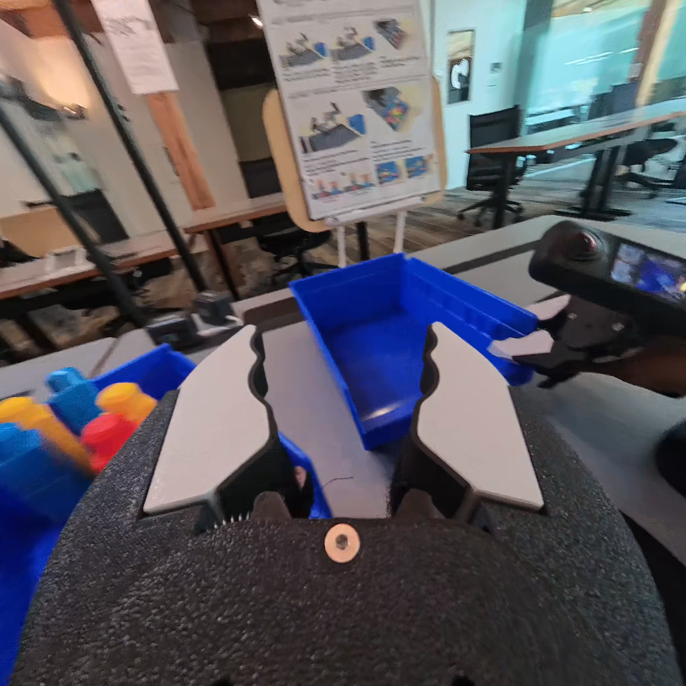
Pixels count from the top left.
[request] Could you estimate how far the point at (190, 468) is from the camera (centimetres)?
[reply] 6.6
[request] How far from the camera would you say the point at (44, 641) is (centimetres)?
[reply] 4.3
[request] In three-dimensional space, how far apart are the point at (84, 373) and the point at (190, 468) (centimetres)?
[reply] 65.0
